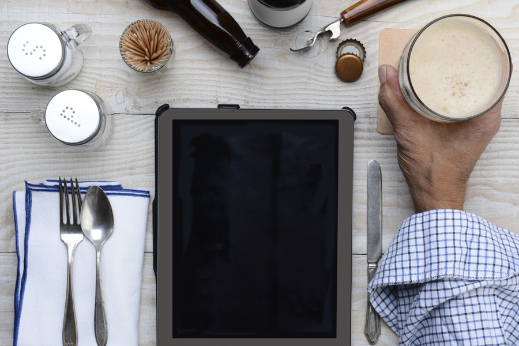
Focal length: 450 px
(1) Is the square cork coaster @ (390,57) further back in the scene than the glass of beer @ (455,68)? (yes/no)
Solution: Yes
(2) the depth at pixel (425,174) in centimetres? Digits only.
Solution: 40
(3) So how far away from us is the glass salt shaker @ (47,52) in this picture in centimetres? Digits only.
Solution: 39
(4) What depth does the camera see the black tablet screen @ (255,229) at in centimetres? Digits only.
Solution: 41
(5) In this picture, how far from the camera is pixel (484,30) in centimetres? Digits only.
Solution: 36
